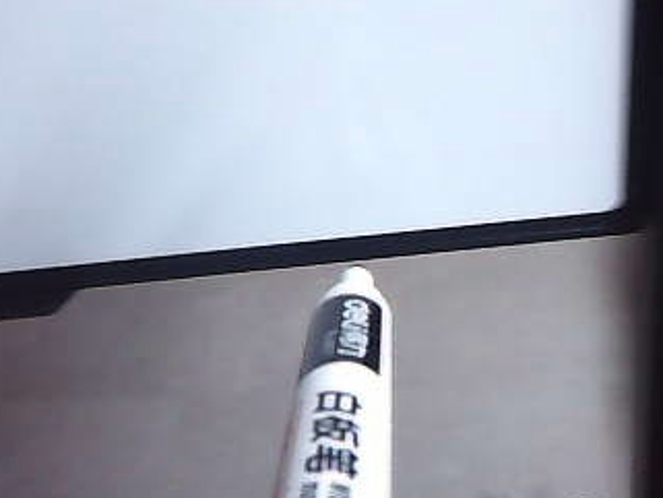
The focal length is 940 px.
Tell me the distance between point column 281, row 401 and the whiteboard seen at column 255, row 71. Use cm. Just the number.
104
Is it more than 81 cm from the camera to the whiteboard seen at column 255, row 71? Reply YES or NO.
NO
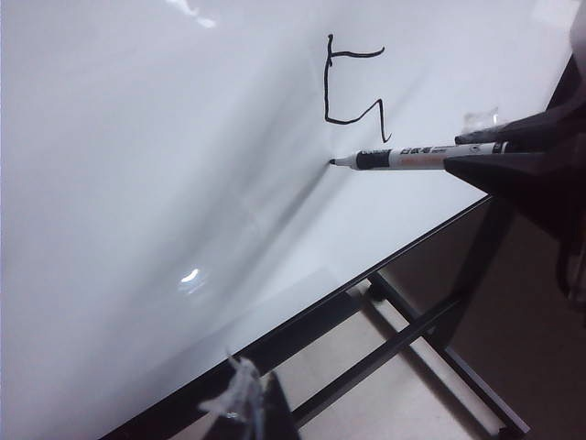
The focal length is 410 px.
Tell me the distance between point column 229, row 341 and the marker pen seen at column 413, row 158. Use cm. Just the number.
27
Is it more than 10 cm from the camera to point column 94, row 240? Reply YES or NO.
YES
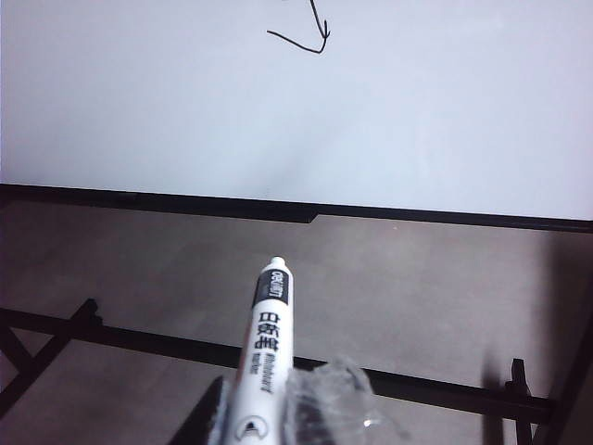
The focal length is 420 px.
Tell me the distance between the marker pen seen at column 264, row 362 and point column 507, row 349. Use cm. Just the number.
120
Is it more than 30 cm from the camera to point column 440, row 47? Reply YES or NO.
YES
